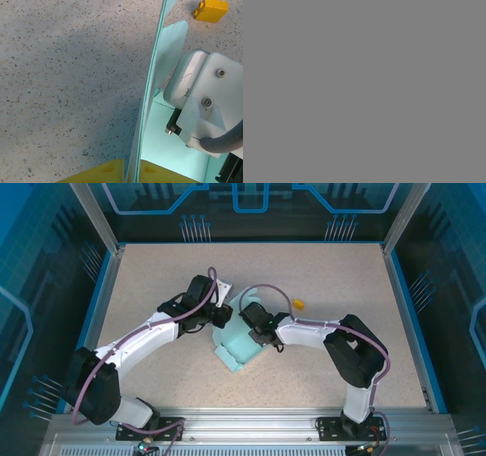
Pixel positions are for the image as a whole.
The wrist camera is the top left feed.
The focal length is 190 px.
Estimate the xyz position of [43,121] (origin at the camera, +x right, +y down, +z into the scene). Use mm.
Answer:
(-95, 37, 232)

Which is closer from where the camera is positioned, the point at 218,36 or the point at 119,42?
the point at 119,42

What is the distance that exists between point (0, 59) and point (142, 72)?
18.7cm

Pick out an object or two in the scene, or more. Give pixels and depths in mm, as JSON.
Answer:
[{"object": "block", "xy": [211, 10], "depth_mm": 288}]

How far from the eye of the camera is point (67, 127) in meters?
0.23

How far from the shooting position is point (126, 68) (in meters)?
0.27

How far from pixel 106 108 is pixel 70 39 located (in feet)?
0.36

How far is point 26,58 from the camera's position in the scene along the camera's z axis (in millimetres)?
253

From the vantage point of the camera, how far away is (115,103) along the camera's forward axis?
25.1 cm

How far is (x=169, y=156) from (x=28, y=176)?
0.553 ft

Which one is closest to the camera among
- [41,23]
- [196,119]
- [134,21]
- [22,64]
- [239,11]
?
[196,119]

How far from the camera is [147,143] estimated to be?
23.9 cm

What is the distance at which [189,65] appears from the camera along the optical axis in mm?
120

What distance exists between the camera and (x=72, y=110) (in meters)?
0.24

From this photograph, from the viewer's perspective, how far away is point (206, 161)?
0.24m

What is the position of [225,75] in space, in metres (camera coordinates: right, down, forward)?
(0.064, -0.010, 0.116)

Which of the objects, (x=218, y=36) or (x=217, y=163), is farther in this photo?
(x=218, y=36)

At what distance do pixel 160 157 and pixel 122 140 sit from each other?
0.169 feet
